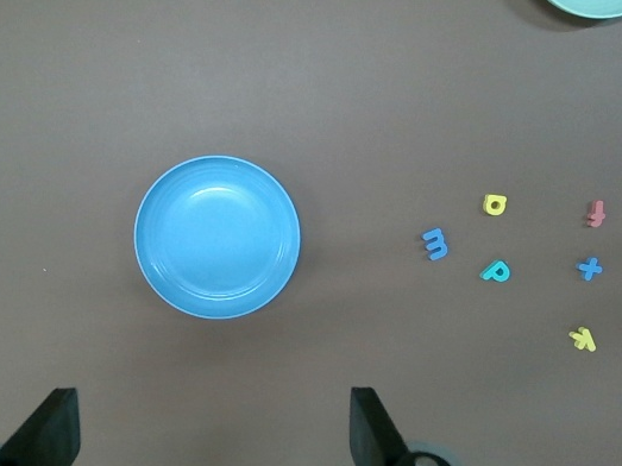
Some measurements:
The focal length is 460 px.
Q1. Determine whether the blue plate at pixel 215,237 is within 30 cm of the end-effector fingertips.
A1. no

